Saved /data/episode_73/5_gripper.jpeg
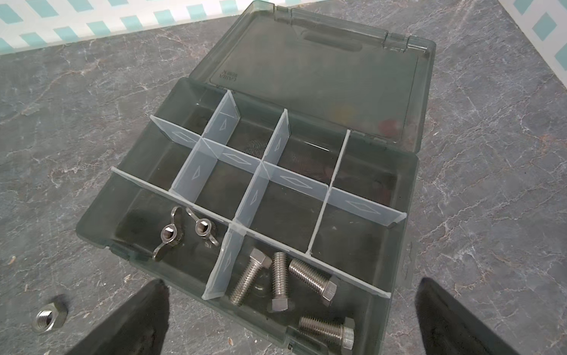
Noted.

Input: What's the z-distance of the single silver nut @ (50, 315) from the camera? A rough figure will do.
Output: It's about 0.28 m away.
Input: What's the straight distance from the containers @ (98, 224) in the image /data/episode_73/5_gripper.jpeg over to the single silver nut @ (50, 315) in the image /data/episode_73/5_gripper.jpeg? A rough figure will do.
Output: It's about 0.09 m.
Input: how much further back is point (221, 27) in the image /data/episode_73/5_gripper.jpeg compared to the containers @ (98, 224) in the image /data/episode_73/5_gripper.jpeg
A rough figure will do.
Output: Point (221, 27) in the image /data/episode_73/5_gripper.jpeg is farther by 0.13 m.
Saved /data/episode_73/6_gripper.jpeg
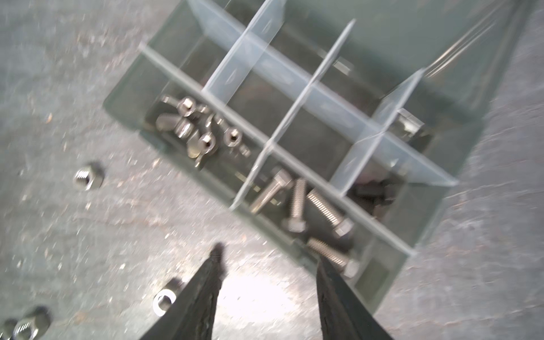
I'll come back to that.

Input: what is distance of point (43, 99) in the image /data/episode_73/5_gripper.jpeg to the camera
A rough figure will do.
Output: 0.39 m, roughly.
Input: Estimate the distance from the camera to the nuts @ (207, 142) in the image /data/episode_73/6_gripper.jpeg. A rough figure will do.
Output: I'd estimate 0.21 m.
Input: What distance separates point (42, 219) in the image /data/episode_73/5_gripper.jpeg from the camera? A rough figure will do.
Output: 0.33 m.
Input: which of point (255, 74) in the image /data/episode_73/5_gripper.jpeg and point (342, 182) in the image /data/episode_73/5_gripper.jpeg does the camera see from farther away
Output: Point (255, 74) in the image /data/episode_73/5_gripper.jpeg is further.
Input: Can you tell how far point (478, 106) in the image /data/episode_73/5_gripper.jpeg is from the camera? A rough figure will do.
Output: Somewhere near 0.33 m.
